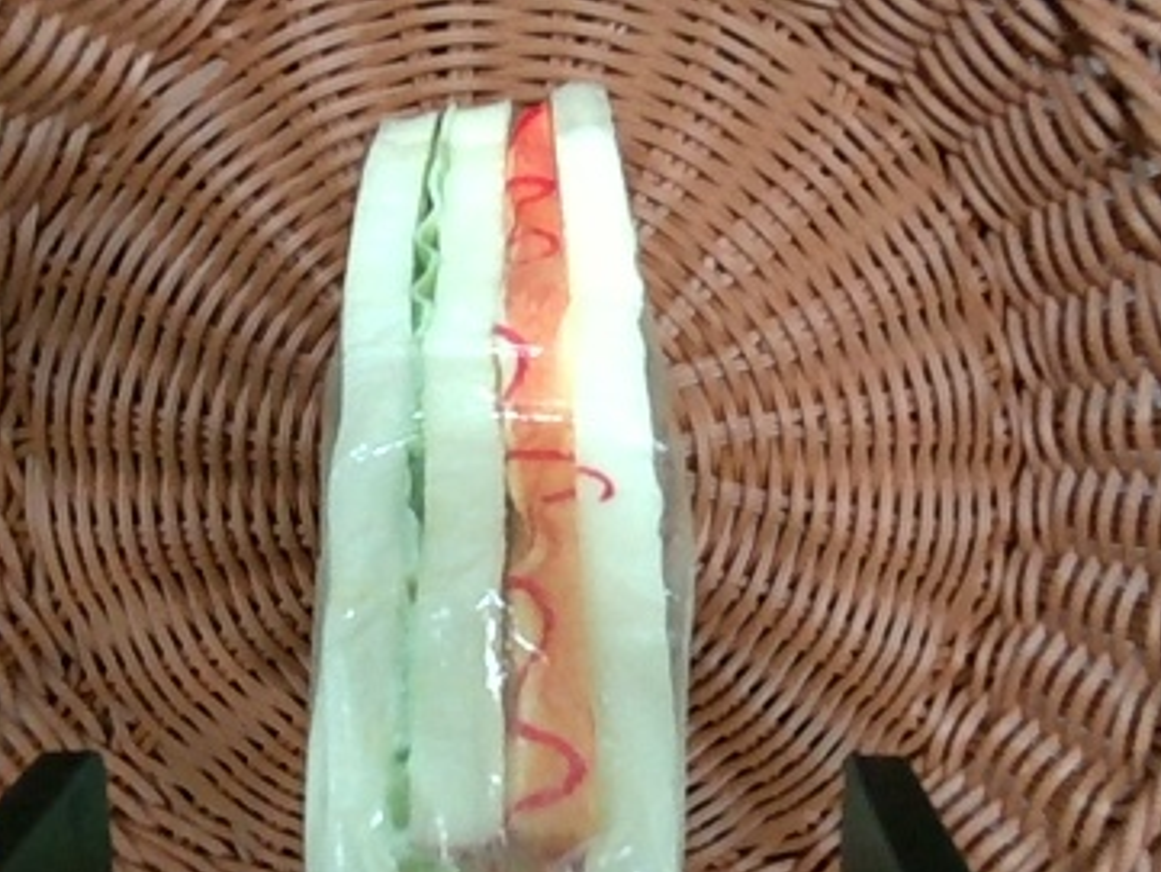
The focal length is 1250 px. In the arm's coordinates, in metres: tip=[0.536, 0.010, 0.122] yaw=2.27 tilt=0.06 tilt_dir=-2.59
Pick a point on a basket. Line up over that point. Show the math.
Basket: at (979, 326)
Spot straight below the gripper: (485, 773)
Error right in the picture ≈ 0.099 m
Error up in the picture ≈ 0.050 m
Picture right, in the arm's axes = (cos(yaw), sin(yaw)) = (cos(2.27), sin(2.27)) = (-0.644, 0.765)
Picture up, in the arm's axes = (-sin(yaw), cos(yaw)) = (-0.765, -0.644)
Move = error right × picture right + error up × picture up = 0.099 × (-0.644, 0.765) + 0.050 × (-0.765, -0.644) = (-0.102, 0.044) m
Target = tip + move = (0.536, 0.010) + (-0.102, 0.044) = (0.434, 0.054) m
Length of the move = √((-0.102)² + 0.044²) = 0.111 m
Already lined up (within 0.02 m)? 0.111 ≥ 0.02, so no
